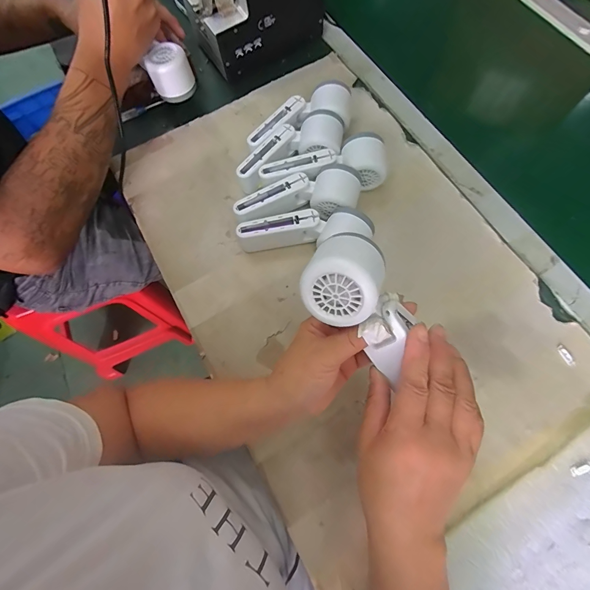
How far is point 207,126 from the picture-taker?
1.714ft

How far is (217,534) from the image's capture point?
0.248 meters

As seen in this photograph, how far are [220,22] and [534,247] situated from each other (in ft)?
1.752

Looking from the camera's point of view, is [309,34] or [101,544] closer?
[101,544]

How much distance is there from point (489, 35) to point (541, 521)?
1.065 meters

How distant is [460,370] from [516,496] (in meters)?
0.202

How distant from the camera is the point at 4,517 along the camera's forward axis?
18.2 cm

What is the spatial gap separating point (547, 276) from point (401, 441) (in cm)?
33.1

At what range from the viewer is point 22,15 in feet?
1.665

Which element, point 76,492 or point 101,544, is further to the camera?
point 76,492

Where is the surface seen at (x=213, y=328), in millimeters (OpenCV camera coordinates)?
(-102, 41, 421)

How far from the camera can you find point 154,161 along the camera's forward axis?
0.513 metres

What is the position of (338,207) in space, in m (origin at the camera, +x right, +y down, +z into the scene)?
(0.055, -0.111, 0.424)

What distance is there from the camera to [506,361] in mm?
388

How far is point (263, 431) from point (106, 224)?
1.790 feet

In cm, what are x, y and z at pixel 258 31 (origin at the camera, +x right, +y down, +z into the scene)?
(-5.5, -39.1, 49.9)

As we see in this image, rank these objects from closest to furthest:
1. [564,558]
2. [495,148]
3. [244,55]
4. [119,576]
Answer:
[119,576] < [564,558] < [244,55] < [495,148]

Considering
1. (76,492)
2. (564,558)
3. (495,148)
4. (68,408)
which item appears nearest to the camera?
(76,492)

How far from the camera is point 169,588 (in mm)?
203

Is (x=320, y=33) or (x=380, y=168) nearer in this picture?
(x=380, y=168)

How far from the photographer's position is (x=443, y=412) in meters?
0.229

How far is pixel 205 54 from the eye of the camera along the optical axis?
557mm

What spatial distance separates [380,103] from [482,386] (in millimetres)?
424
